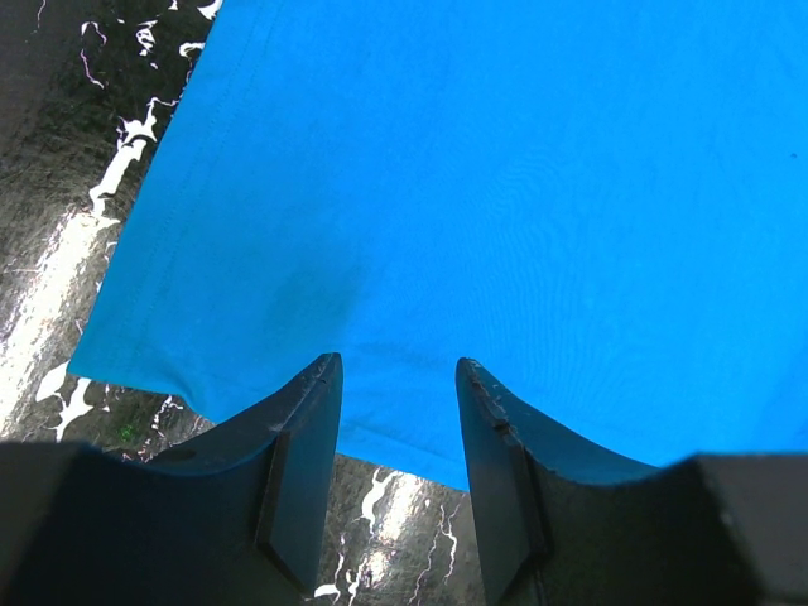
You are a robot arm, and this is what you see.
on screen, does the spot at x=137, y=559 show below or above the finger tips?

Below.

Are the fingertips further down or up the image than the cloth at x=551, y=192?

Down.

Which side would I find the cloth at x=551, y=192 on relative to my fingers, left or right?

Right.

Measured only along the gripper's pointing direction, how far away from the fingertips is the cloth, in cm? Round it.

14 centimeters.

